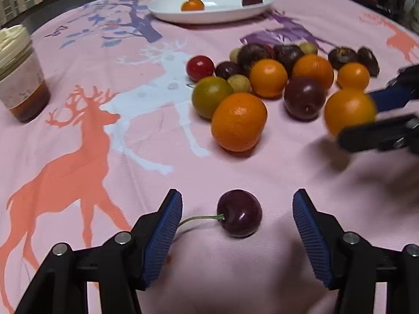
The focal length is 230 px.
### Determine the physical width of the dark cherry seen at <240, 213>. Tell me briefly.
About 1.0 inches, judging by the image.

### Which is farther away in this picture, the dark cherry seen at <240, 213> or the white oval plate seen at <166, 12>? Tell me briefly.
The white oval plate is farther.

